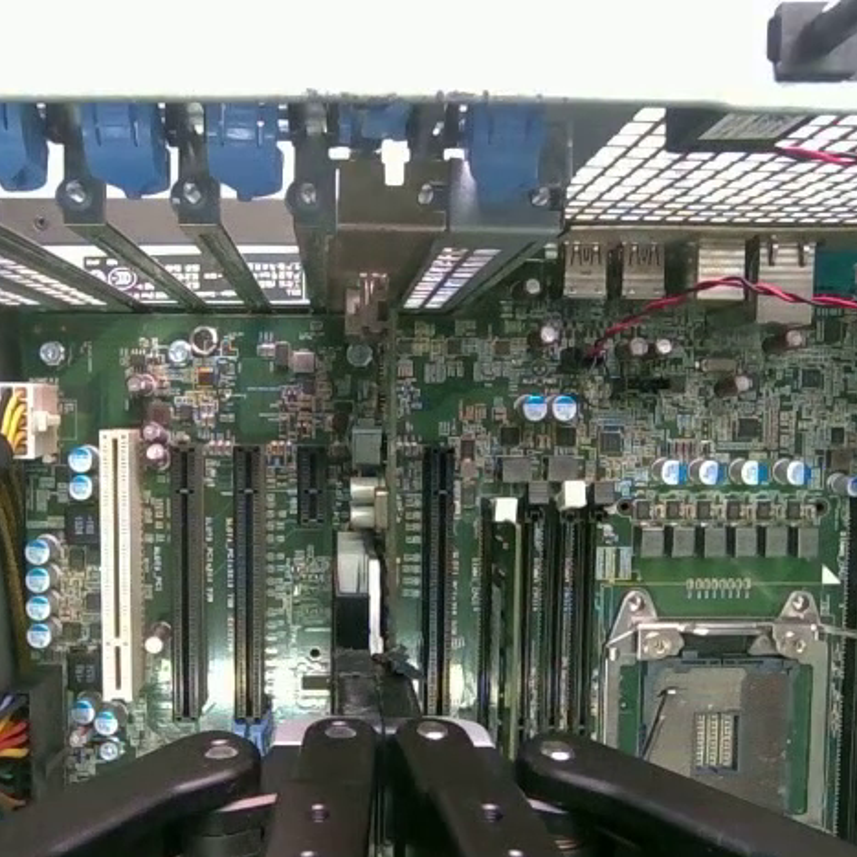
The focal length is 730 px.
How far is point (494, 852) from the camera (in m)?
0.07
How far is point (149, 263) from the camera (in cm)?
16.5
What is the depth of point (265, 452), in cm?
23.7
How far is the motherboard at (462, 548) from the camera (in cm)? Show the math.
Real span ≈ 27.4 cm
Edges: (27, 526), (848, 569)
Span in the image = √((848 − 27)² + (569 − 526)²) = 822 px
Depth = focal length × real span / span in the image = 730 × 27.4 / 822 = 24.3 cm
